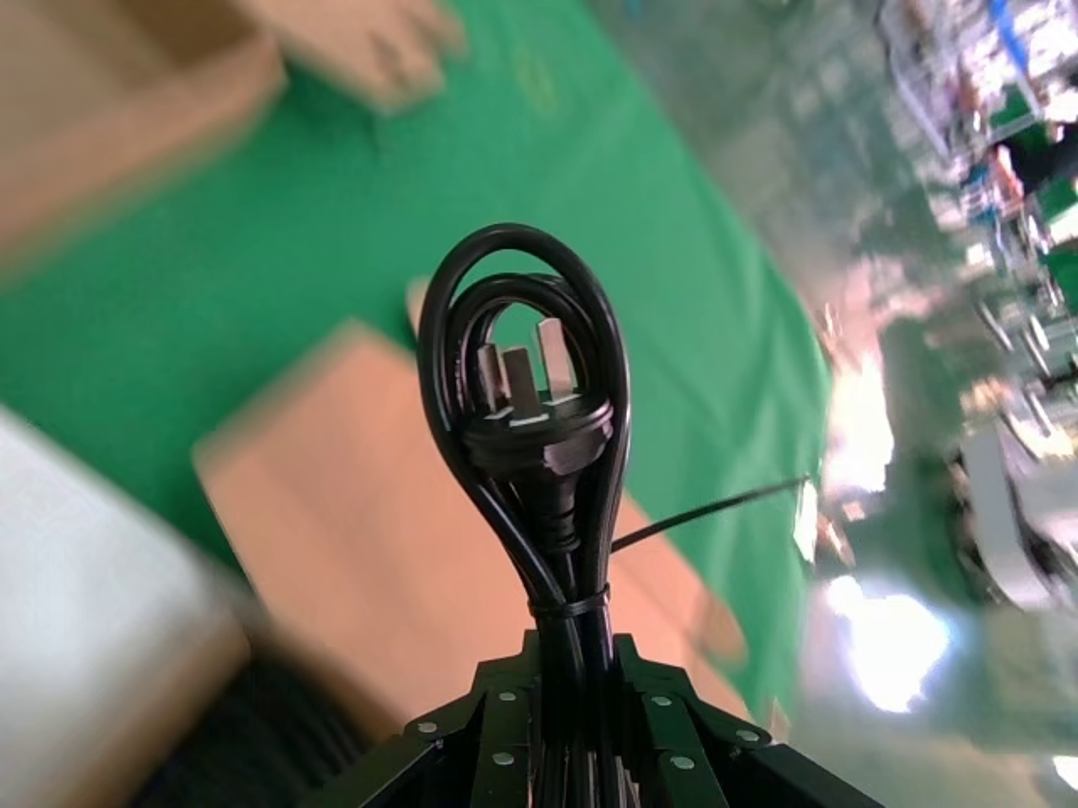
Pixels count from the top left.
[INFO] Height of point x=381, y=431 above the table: 3 centimeters
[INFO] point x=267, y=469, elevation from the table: 5 centimeters
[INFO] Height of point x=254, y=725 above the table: 3 centimeters
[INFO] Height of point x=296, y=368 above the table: 0 centimeters
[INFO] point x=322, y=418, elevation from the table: 3 centimeters
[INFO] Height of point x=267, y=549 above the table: 5 centimeters
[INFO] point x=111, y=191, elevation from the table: 0 centimeters
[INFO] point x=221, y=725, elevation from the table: 3 centimeters
